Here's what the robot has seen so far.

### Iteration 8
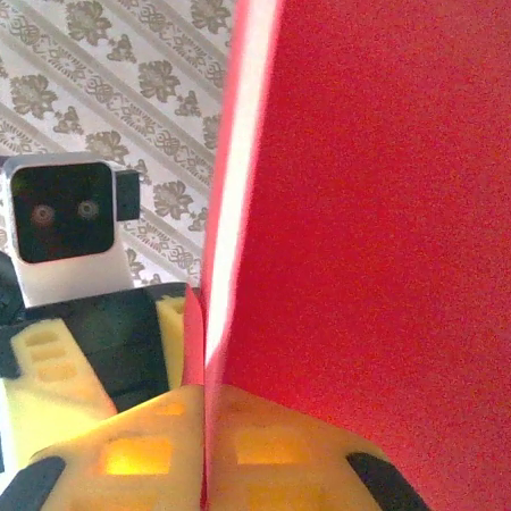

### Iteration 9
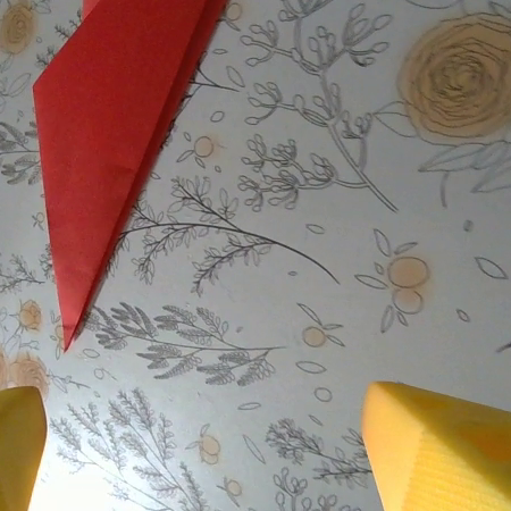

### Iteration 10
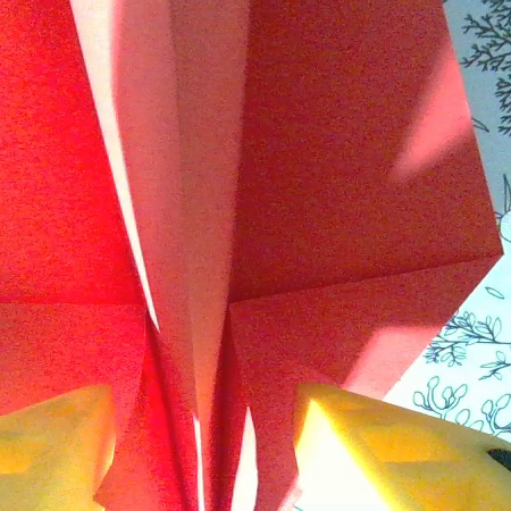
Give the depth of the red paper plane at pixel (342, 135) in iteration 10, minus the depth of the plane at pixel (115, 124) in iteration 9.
-0.118 m.

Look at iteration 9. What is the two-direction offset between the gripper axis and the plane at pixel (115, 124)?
Left: 0.039 m, up: 0.032 m.

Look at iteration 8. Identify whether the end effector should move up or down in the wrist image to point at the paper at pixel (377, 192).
Up.

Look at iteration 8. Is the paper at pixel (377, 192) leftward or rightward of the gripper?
Right.

